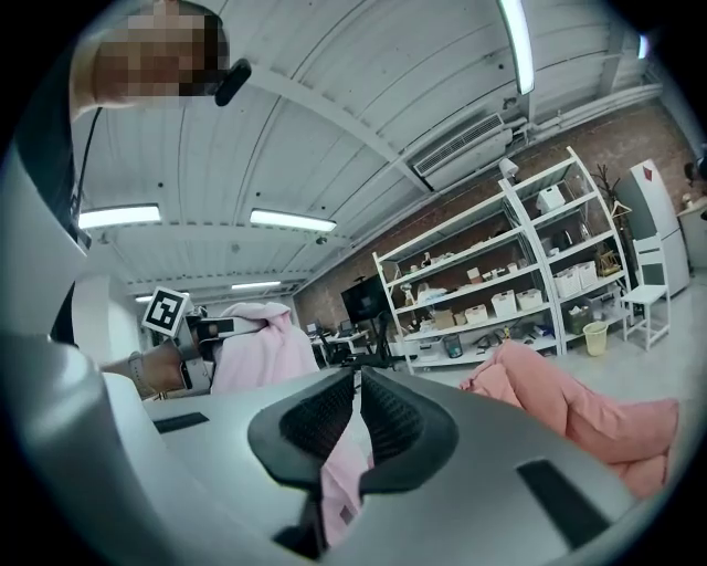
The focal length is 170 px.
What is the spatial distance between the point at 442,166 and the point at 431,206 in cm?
87.8

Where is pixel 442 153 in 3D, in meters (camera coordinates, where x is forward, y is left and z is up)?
(2.043, -1.338, 1.987)

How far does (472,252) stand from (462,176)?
158.0cm

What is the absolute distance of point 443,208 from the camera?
2873 millimetres

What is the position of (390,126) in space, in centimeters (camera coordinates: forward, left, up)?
(176.1, -46.9, 209.7)

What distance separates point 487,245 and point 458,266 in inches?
30.67

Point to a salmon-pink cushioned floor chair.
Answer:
(597, 420)

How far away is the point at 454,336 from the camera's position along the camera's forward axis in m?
2.52

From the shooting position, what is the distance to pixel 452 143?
186.0cm

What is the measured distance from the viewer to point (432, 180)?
2.50 meters

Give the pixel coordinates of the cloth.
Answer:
(260,349)

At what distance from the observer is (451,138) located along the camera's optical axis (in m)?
1.82

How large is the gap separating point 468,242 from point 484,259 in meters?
0.39

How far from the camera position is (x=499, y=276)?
1.87m

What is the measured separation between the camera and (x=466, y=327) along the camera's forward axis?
2220 millimetres

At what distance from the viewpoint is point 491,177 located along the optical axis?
217.8 centimetres
